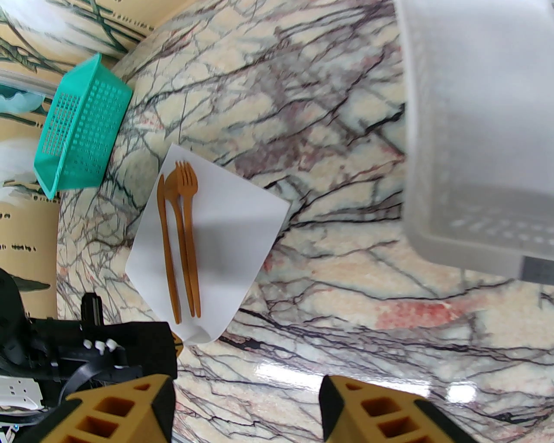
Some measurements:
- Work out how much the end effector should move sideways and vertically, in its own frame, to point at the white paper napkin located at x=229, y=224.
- 22mm to the left, 47mm down
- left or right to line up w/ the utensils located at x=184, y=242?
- left
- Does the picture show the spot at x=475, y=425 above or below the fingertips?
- below
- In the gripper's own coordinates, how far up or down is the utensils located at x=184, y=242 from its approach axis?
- 79mm down
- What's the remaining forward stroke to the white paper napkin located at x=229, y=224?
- 197mm
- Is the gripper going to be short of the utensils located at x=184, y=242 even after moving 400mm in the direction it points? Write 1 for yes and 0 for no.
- 0
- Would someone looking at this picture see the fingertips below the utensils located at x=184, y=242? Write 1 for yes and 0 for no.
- 1
